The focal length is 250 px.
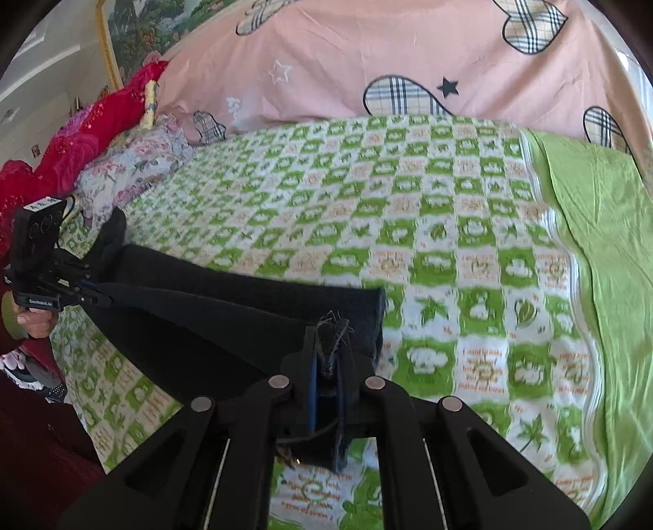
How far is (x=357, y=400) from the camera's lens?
73 millimetres

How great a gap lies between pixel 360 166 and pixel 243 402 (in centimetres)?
36.7

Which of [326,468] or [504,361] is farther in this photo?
[504,361]

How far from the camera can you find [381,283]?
0.674 ft

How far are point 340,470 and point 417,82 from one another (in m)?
0.561

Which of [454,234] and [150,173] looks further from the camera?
[150,173]

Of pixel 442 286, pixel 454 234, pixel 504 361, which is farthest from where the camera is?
pixel 454 234

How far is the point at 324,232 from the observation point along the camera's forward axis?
289 millimetres

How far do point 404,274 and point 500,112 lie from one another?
1.369 feet

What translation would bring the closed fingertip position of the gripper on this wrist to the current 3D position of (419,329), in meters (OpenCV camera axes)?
(0.067, 0.006, 0.037)

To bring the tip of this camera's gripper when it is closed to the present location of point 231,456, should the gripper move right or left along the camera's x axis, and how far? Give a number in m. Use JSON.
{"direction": "left", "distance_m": 0.024}

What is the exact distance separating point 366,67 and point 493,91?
0.831ft

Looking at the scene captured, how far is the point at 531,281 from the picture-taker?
6.20 inches

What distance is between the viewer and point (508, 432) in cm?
9.4

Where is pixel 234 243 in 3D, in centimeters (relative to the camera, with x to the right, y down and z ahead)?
(-12.5, -3.5, 33.3)

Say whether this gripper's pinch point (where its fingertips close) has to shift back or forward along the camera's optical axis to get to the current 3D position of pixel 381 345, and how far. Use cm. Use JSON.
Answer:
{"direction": "forward", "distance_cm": 3.6}

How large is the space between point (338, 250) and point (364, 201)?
9.0 centimetres

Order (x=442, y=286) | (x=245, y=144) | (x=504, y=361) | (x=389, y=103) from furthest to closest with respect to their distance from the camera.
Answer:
(x=245, y=144) > (x=389, y=103) > (x=442, y=286) > (x=504, y=361)

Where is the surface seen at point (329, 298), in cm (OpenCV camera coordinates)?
(0.4, 2.4, 20.0)

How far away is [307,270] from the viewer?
252 millimetres

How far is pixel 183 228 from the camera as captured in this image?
1.349 ft

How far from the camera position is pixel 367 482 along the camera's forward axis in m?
0.099

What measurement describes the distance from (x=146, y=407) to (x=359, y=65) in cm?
62.1

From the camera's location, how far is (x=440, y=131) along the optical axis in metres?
0.341

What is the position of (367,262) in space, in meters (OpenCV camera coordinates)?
(0.041, -0.006, 0.232)

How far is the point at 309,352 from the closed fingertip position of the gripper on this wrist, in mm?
37

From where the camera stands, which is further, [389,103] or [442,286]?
[389,103]
